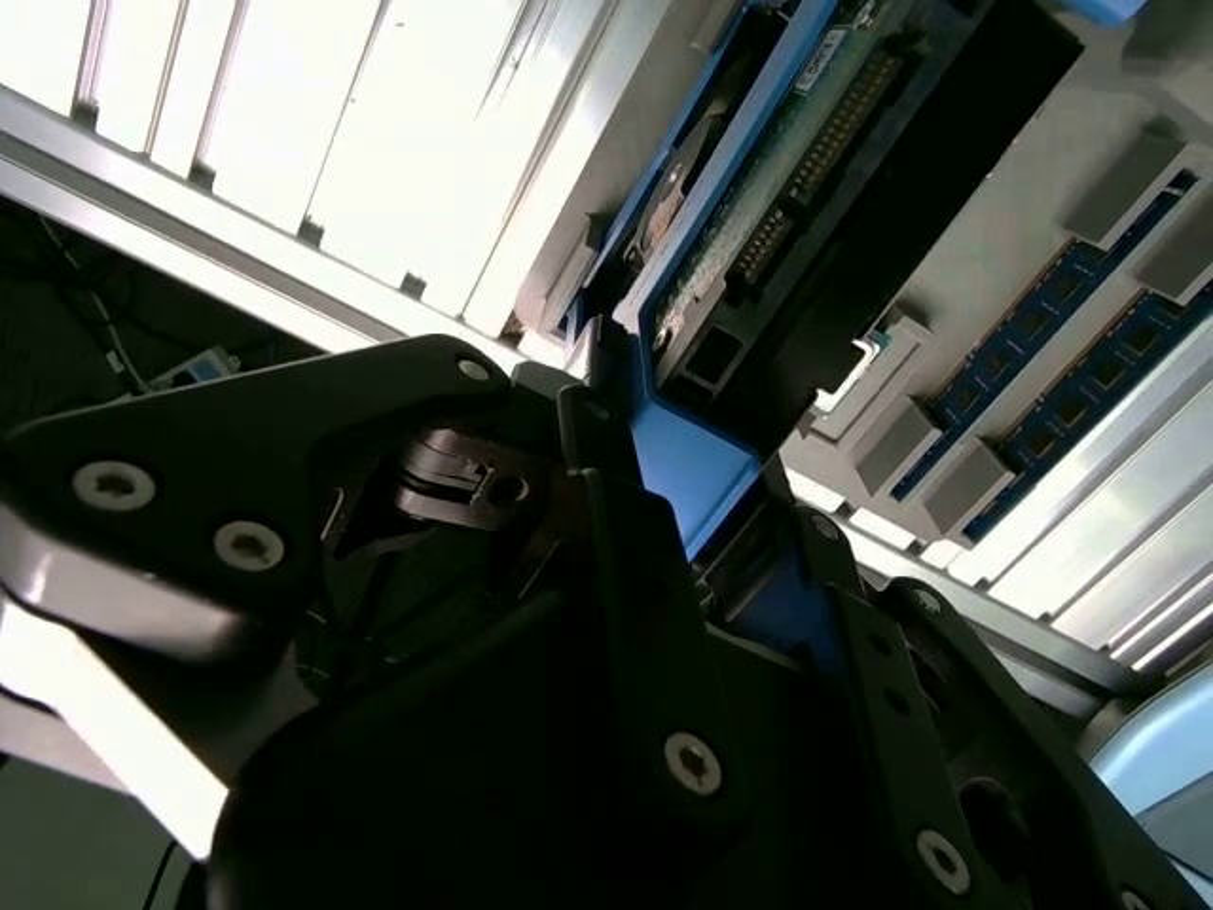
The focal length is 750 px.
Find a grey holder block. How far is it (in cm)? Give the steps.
Position in the image: (975, 478)
Endpoints: (932, 520), (994, 456)
Apparent size = √((994 - 932)² + (520 - 456)²) = 89 px
Real size ≈ 3.4 cm
Distance = focal length × real size / apparent size = 750 × 3.4 / 89 = 28.7 cm
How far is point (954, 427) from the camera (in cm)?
27.0
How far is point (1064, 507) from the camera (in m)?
0.319
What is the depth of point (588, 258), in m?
0.249
